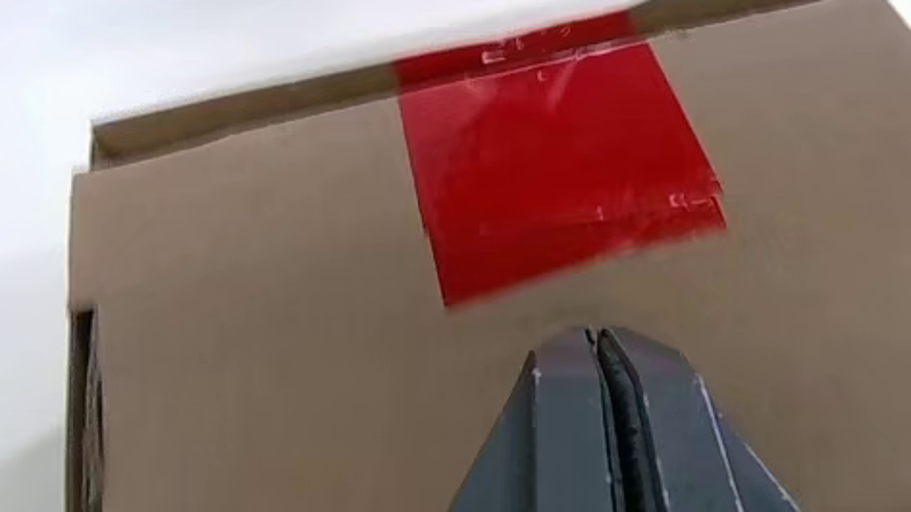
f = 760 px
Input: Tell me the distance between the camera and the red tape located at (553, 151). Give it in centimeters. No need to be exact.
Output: 12 centimeters
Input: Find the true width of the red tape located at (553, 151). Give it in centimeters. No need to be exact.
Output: 5 centimeters
